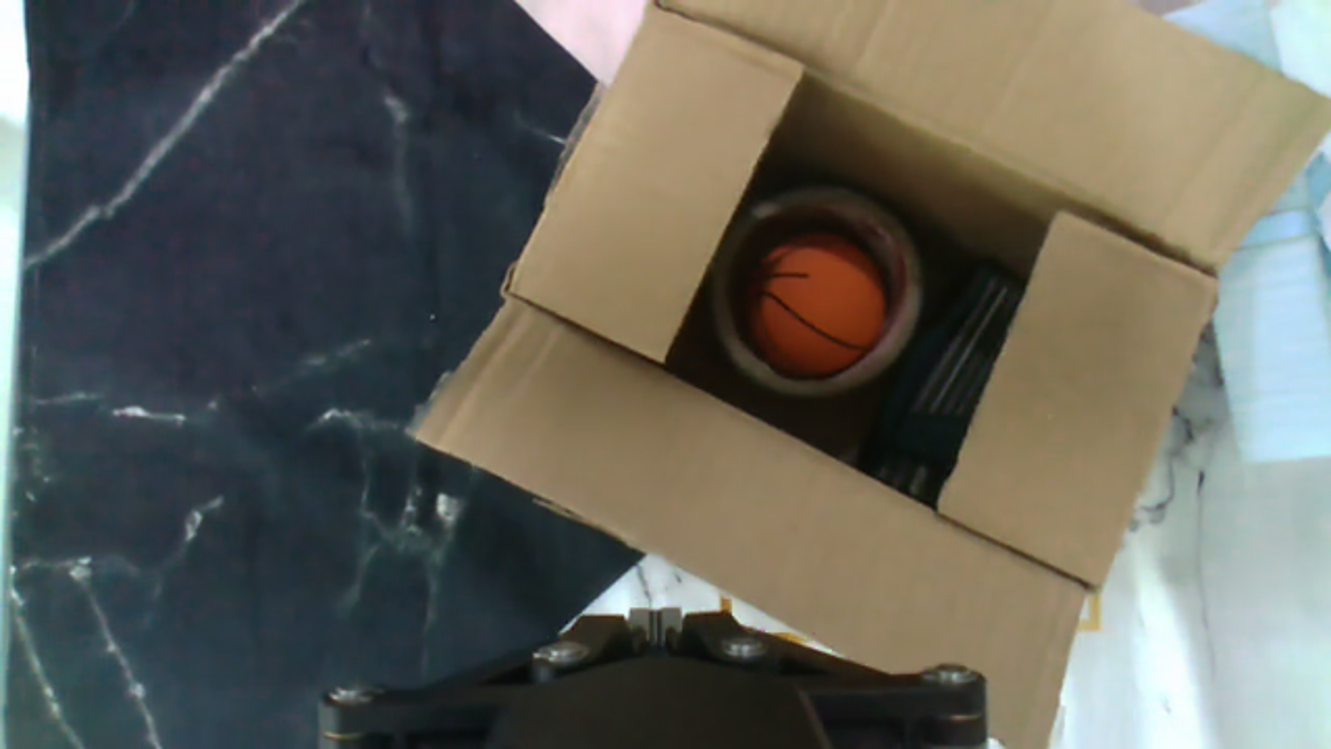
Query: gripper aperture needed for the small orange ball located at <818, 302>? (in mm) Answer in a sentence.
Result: The small orange ball located at <818, 302> measures 58 millimeters across.
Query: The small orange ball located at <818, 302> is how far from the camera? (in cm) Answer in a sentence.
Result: From where the picture was taken, the small orange ball located at <818, 302> is about 38.2 centimeters away.
